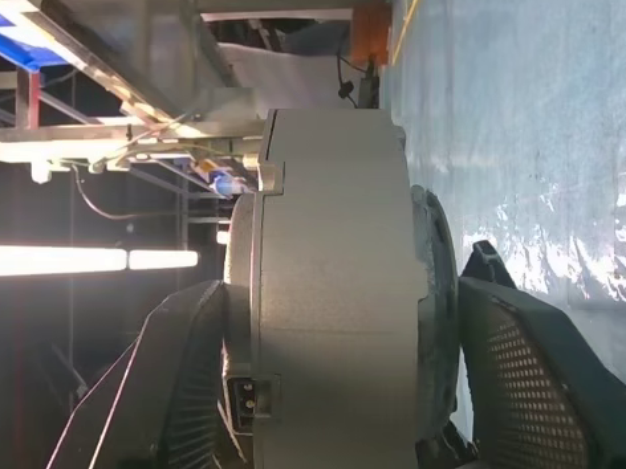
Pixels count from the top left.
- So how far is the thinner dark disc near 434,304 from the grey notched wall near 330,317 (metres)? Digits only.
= 0.018
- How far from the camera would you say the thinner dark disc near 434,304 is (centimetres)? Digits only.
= 9.1
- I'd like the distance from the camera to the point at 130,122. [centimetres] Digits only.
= 93.8
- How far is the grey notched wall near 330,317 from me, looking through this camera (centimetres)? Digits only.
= 8.7
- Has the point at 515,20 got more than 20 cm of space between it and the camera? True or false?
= true
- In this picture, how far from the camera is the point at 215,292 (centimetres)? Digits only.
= 9.2
